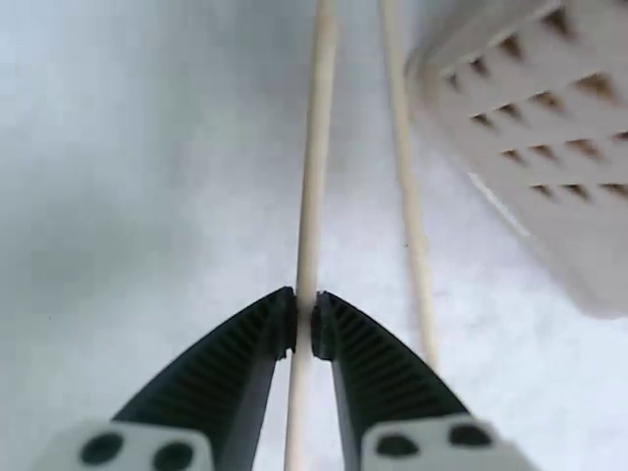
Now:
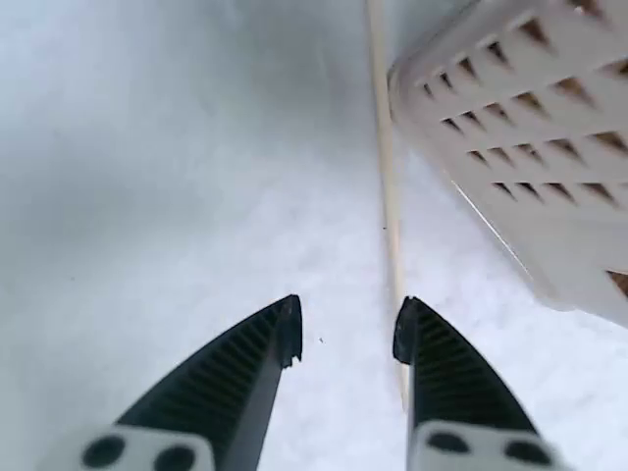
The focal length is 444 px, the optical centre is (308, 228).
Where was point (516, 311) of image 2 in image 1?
[559, 325]
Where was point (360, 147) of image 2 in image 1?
[375, 157]
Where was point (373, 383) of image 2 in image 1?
hidden
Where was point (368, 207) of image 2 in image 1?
[388, 222]
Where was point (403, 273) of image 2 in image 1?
[432, 293]
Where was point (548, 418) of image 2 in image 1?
[597, 438]
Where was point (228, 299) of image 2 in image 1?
hidden
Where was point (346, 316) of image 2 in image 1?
hidden
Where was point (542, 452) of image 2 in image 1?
on the gripper
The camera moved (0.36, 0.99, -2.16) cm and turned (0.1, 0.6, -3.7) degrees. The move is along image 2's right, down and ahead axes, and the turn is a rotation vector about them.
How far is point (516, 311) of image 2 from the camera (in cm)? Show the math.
Match in image 1: (559, 325)
Lens distortion: small
With the camera's turn undone = (559, 325) rotated by (-0.1, -0.6, 3.7) degrees = (546, 341)
Disparity in x = 546 - 516 = 30 px
Pixels from centre = 546 - 308 = 238 px
Depth = (focal length * move right - pixels from centre * move ahead) / disparity = (444 * 0.36 - 238 * (-2.16)) / 30 = (159.84 - (-514.08)) / 30 = 673.92 / 30 = 22.5 cm
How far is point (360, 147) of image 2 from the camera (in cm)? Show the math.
Match in image 1: (375, 157)
Lens distortion: small
With the camera's turn undone = (375, 157) rotated by (-0.1, -0.6, 3.7) degrees = (375, 162)
Disparity in x = 375 - 360 = 15 px
Pixels from centre = 375 - 308 = 67 px
Depth = (focal length * move right - pixels from centre * move ahead) / disparity = (444 * 0.36 - 67 * (-2.16)) / 15 = (159.84 - (-144.72)) / 15 = 304.56 / 15 = 20.3 cm
